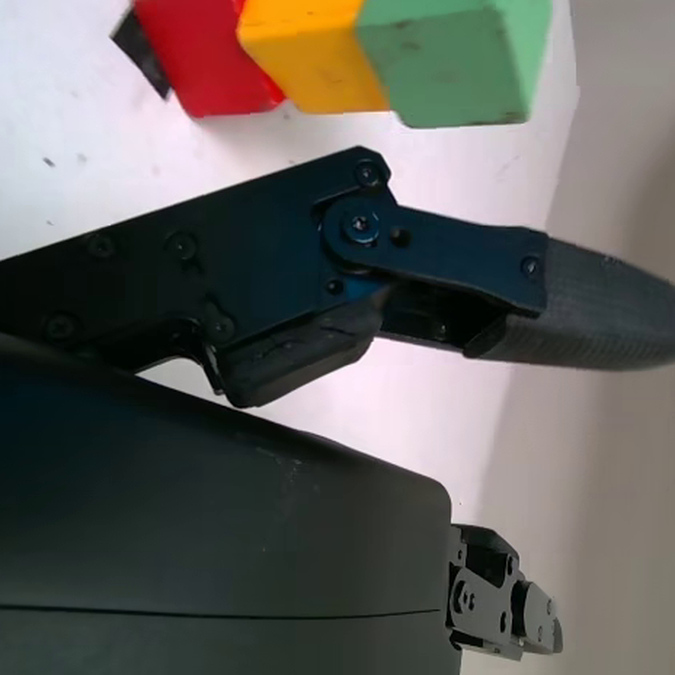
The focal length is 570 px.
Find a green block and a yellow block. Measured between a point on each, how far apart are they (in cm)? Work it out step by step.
Green block: pixel (456, 57), depth ≈ 17.8 cm
Yellow block: pixel (297, 35), depth ≈ 19.1 cm
Gap in the image plane ≈ 5.4 cm
Depth gap = 19.1 - 17.8 = 1.3 cm
Distance = sqrt(gap in the image plane^2 + depth gap^2) = sqrt(5.4^2 + 1.3^2) = 5.6 cm
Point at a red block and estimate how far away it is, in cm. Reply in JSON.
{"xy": [191, 28], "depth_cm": 21.0}
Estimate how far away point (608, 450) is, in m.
0.897
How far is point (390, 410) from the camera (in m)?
0.463
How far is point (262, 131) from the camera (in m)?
0.288
